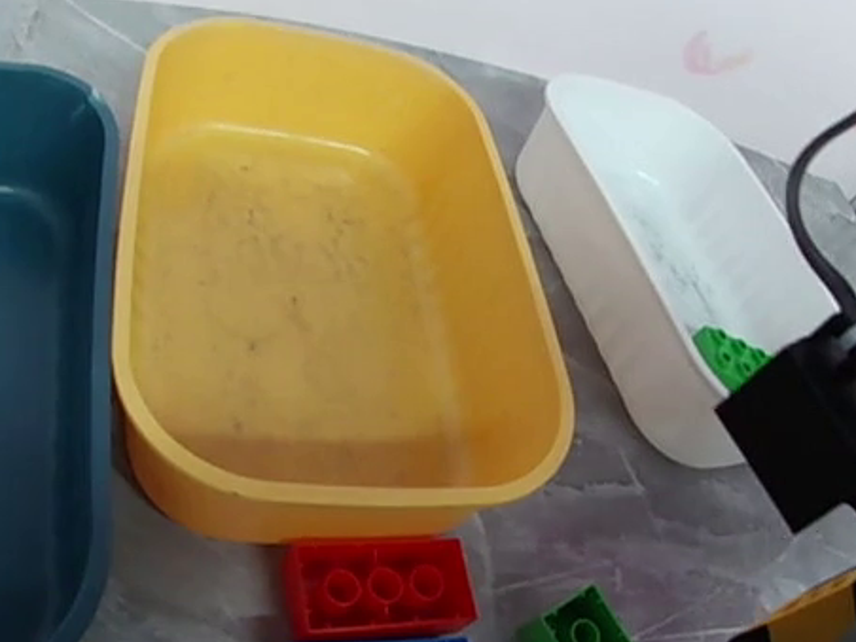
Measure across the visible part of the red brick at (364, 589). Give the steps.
True size ≈ 6.9 cm
Edge pixels: (280, 594), (471, 583)
Apparent size = sqrt((471 - 280)^2 + (594 - 583)^2) = 191 px
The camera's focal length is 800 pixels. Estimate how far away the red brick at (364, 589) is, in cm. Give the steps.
Distance from the camera = focal length * true size / apparent size = 800 * 6.9 / 191 = 28.9 cm
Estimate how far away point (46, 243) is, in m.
0.288
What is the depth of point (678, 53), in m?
0.550
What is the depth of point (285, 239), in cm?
35.0
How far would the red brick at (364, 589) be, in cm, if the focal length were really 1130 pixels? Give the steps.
Distance from the camera = focal length * true size / apparent size = 1130 * 6.9 / 191 = 40.8 cm
